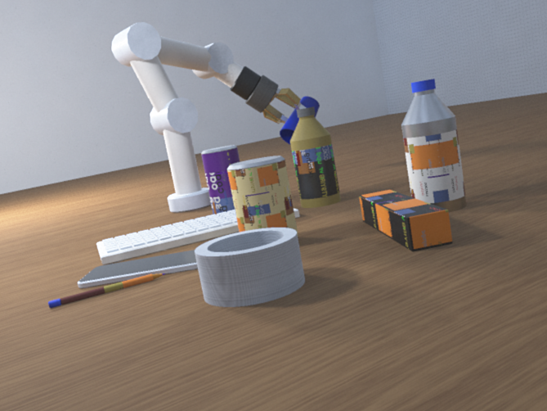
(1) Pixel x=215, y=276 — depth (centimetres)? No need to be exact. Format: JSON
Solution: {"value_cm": 52}
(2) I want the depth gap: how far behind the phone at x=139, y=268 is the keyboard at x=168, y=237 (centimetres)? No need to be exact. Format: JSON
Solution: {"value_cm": 13}
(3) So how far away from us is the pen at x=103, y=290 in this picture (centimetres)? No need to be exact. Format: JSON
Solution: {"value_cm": 64}
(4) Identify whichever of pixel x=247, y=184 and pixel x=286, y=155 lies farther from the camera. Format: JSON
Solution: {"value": "pixel x=286, y=155"}
